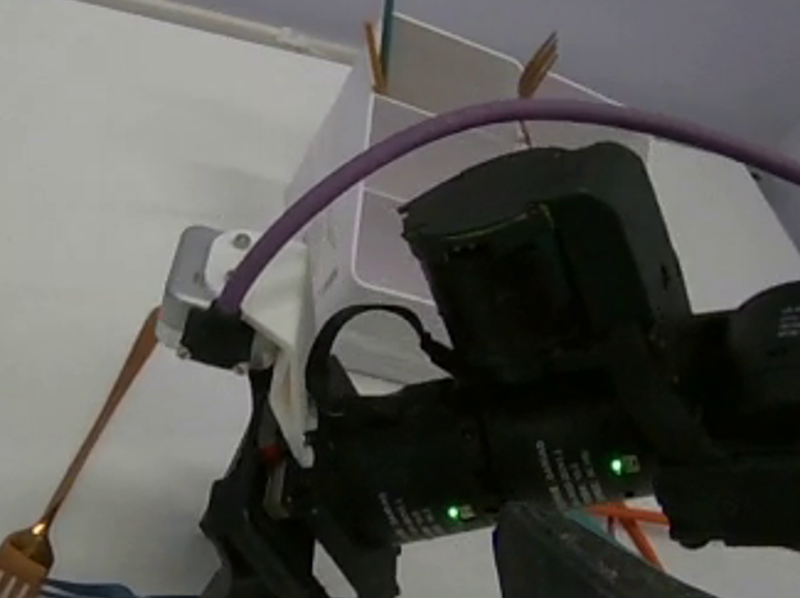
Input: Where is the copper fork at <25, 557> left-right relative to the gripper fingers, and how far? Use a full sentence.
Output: Measured left/right from the fingertips, the copper fork at <25, 557> sits 3.9 inches to the left.
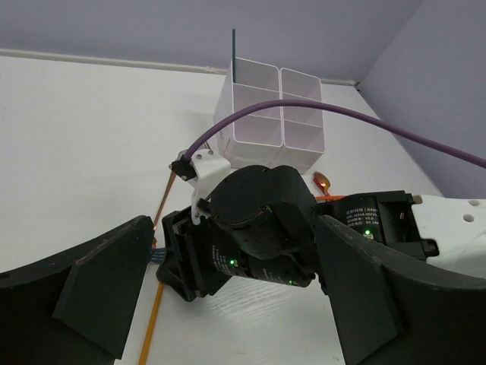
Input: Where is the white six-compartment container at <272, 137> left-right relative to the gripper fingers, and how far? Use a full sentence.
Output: Measured left/right from the fingertips, the white six-compartment container at <272, 137> sits 2.3 inches to the right.
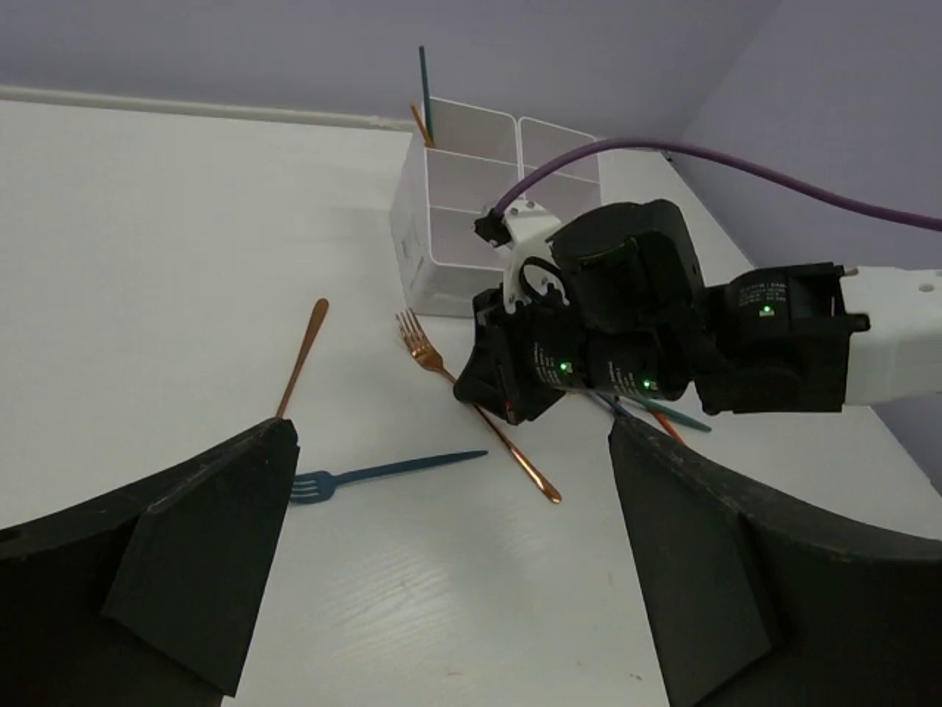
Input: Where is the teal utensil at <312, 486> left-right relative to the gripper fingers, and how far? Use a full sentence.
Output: Measured left/right from the fingertips, the teal utensil at <312, 486> sits 4.3 inches to the left.
